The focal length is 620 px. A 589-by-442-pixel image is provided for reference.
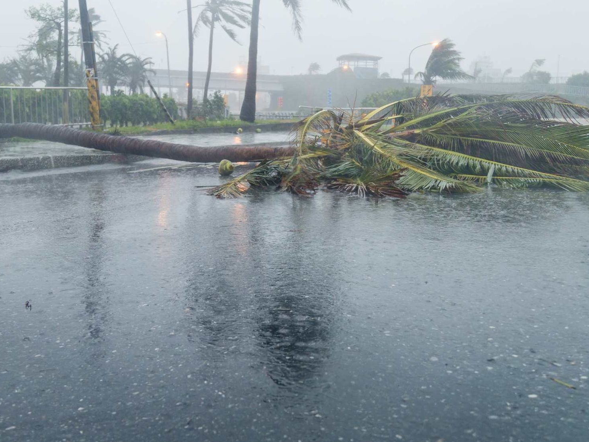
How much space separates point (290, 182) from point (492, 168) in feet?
8.83

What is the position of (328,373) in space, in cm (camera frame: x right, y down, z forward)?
(14, 62, 252)

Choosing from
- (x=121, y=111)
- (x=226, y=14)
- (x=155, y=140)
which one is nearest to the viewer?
(x=155, y=140)

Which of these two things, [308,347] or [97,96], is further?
[97,96]

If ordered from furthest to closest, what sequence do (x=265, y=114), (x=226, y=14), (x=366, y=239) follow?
(x=265, y=114) > (x=226, y=14) > (x=366, y=239)

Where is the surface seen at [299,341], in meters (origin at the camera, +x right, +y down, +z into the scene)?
(0.02, 0.56, 2.86)

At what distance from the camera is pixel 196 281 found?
3.81 meters

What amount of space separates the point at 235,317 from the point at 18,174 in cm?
806

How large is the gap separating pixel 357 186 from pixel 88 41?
11097 mm

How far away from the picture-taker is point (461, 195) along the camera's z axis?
7.42 m

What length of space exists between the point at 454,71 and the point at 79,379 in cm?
4238

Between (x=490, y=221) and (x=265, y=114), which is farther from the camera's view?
(x=265, y=114)

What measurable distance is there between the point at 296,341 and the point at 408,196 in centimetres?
472

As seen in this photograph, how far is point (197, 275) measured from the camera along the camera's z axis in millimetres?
3950

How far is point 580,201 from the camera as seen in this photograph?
275 inches

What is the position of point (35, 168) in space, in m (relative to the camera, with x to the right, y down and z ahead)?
(-4.55, -0.92, 10.80)

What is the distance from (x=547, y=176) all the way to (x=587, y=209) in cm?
170

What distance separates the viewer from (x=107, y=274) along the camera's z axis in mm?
3945

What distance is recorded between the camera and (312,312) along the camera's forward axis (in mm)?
3256

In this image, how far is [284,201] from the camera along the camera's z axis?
6.96 m

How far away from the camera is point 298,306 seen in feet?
11.0

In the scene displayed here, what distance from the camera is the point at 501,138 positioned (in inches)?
339
